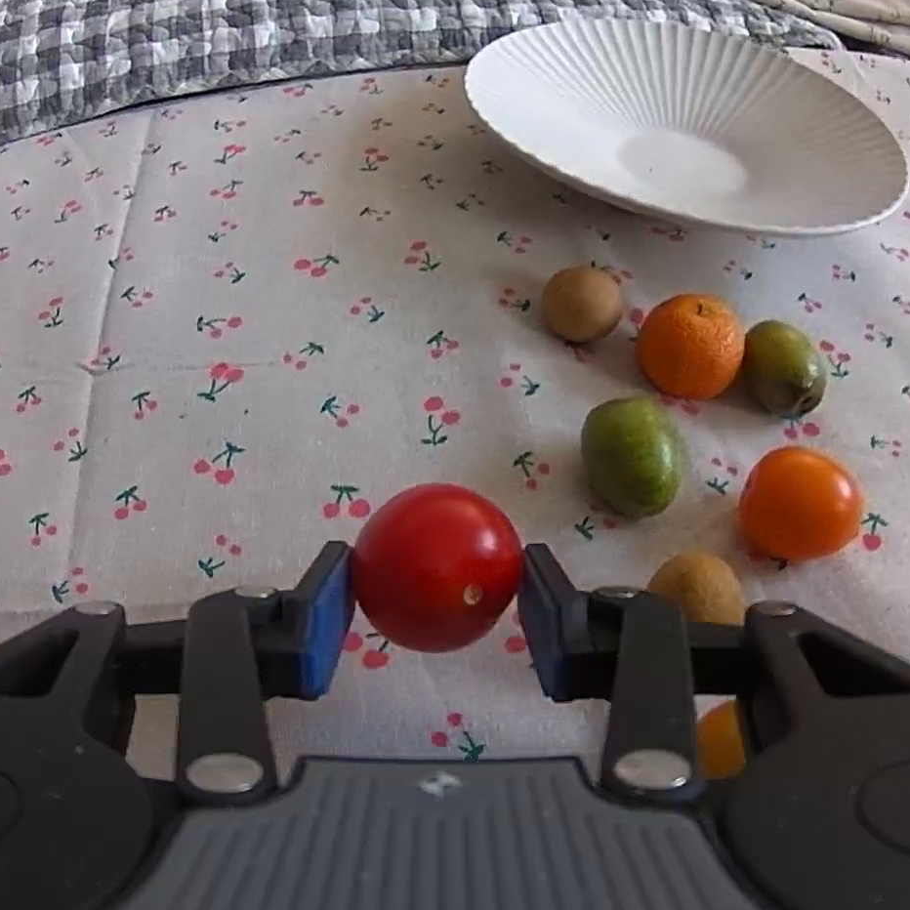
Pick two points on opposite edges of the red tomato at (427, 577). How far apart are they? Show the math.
Actual size ≈ 3.3 cm
Edges: (383, 634), (488, 500)
Apparent size = √((488 − 383)² + (634 − 500)²) = 170 px
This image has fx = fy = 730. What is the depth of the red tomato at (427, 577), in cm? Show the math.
Depth = focal length × actual size / apparent size = 730 × 3.3 / 170 = 14.2 cm
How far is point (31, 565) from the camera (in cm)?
19.5
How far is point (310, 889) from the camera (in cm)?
4.6
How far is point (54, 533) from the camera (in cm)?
20.3
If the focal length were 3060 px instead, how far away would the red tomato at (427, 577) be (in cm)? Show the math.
Depth = focal length × actual size / apparent size = 3060 × 3.3 / 170 = 59.4 cm
